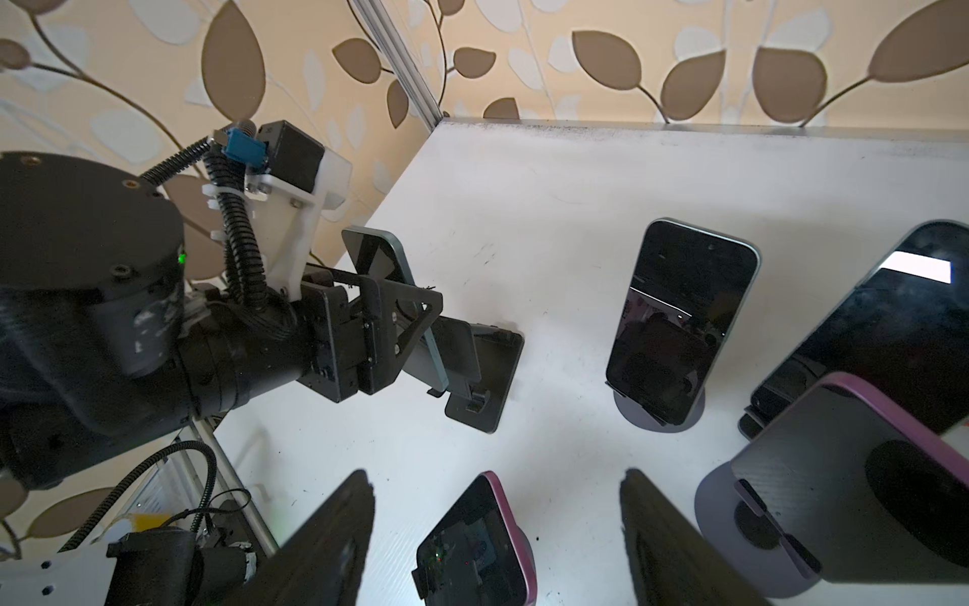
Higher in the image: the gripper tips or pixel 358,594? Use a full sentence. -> In the image, the gripper tips appear higher than pixel 358,594.
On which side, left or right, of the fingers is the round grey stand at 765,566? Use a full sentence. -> To grasp the round grey stand at 765,566, the jaws have to slide right.
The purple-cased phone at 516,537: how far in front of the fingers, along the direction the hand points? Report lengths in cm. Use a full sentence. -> The along-axis distance from the fingertips to the purple-cased phone at 516,537 works out to 6.1 centimetres.
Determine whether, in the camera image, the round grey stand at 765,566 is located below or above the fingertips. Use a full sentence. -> The round grey stand at 765,566 appears below the fingertips in the camera image.
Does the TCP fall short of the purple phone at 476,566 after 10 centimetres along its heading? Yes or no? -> no
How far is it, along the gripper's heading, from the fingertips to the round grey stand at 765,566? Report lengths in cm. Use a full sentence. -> In the gripper's forward direction, the gap from the tips to the round grey stand at 765,566 measures 8.1 centimetres.
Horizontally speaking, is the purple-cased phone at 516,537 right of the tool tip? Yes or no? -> yes
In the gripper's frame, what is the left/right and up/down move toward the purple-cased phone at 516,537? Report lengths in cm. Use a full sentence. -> It's 1.4 centimetres right and 12.7 centimetres down in the gripper's frame.
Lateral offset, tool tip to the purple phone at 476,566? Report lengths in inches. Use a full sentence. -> Measured sideways from the fingers, the position of the purple phone at 476,566 is 0.5 inches left.
